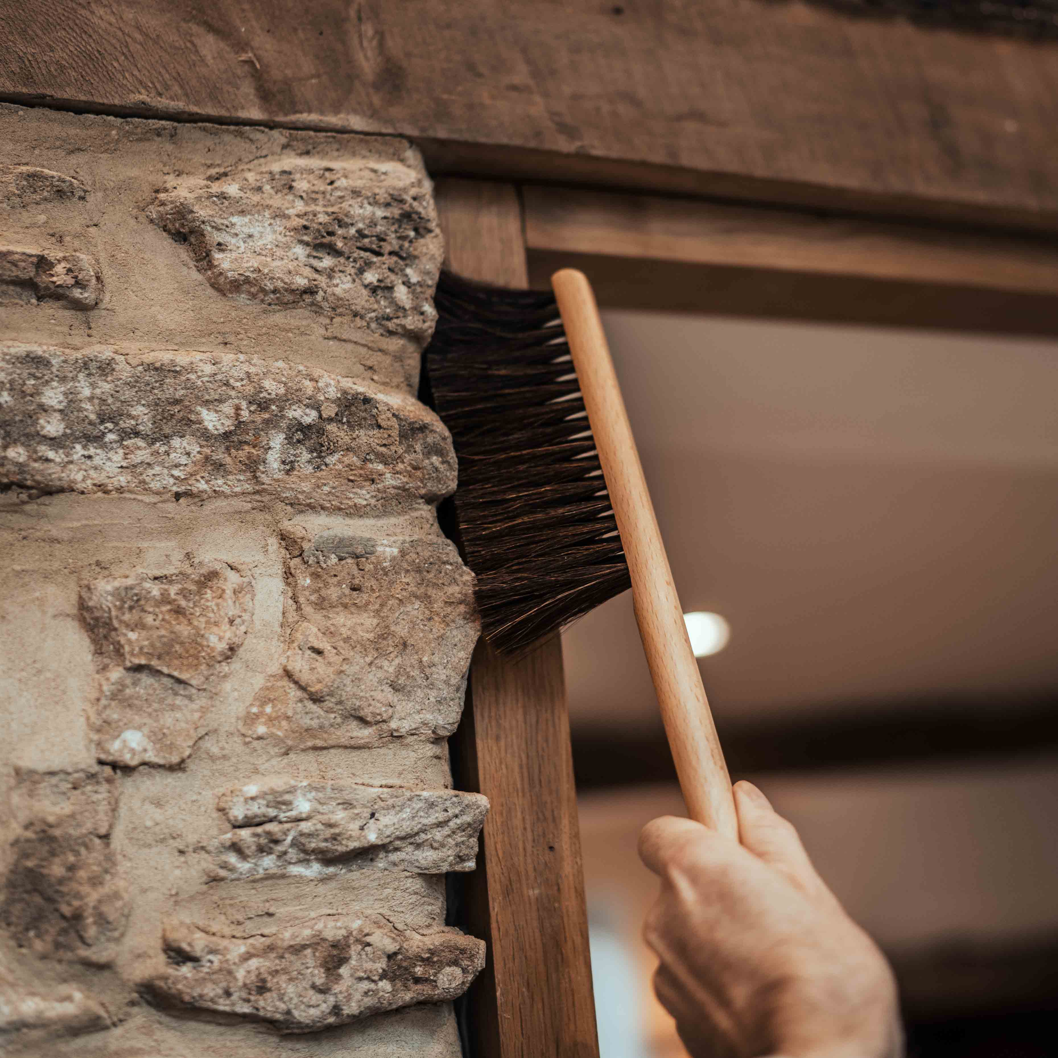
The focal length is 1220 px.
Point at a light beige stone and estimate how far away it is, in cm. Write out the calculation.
Location: (315, 969)
Endpoints: (144, 982), (484, 963)
Span in the image = √((484 - 144)² + (982 - 963)²) = 341 px
Real span ≈ 13.9 cm
Distance from the camera = focal length × real span / span in the image = 1220 × 13.9 / 341 = 49.7 cm
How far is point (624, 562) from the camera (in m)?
0.574
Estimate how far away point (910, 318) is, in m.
0.802
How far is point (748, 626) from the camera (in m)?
0.748
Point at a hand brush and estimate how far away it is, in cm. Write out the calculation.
Location: (564, 497)
Endpoints: (450, 273), (721, 831)
Span in the image = √((721 - 450)² + (831 - 273)²) = 620 px
Real span ≈ 30.5 cm
Distance from the camera = focal length × real span / span in the image = 1220 × 30.5 / 620 = 60.0 cm
